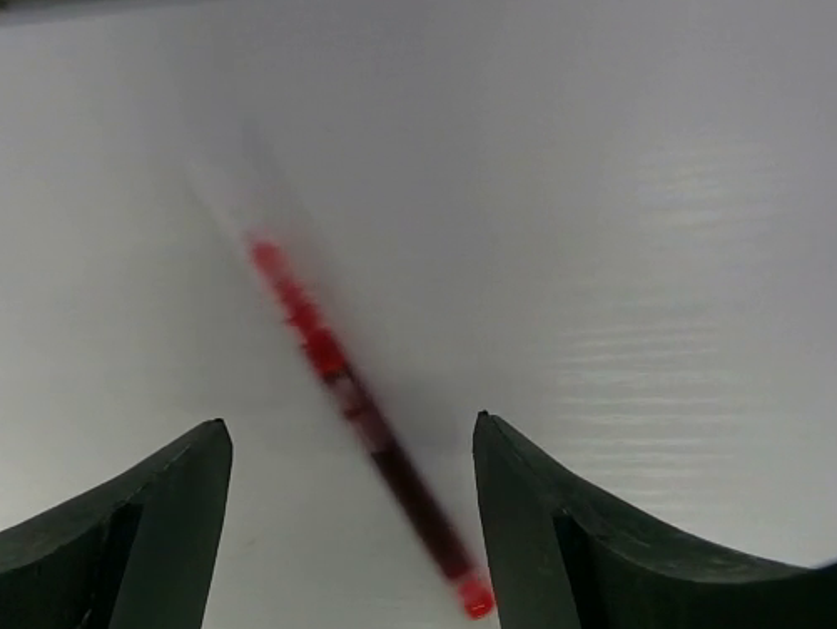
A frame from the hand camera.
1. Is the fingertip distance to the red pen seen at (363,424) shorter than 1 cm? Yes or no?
No
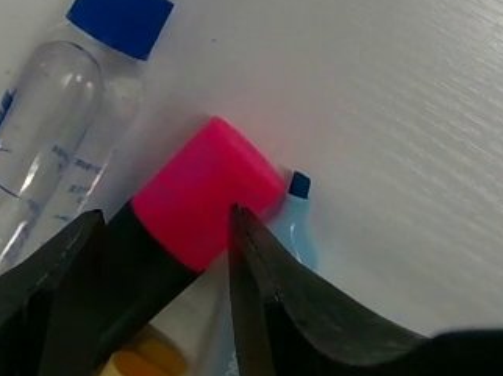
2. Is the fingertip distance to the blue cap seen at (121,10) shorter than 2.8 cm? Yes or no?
No
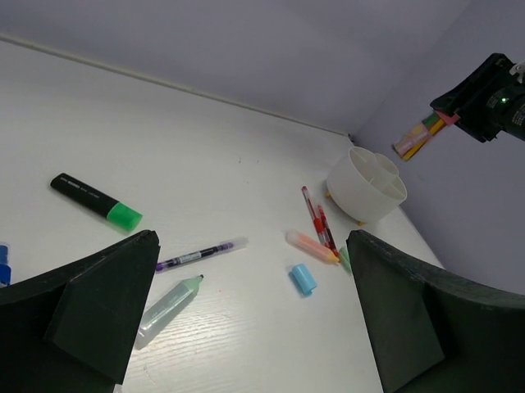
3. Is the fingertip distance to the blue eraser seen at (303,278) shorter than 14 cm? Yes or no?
No
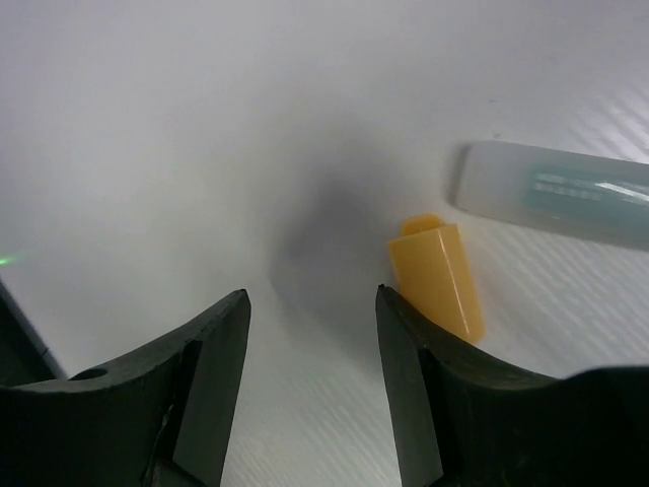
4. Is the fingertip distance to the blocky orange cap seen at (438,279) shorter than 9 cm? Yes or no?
Yes
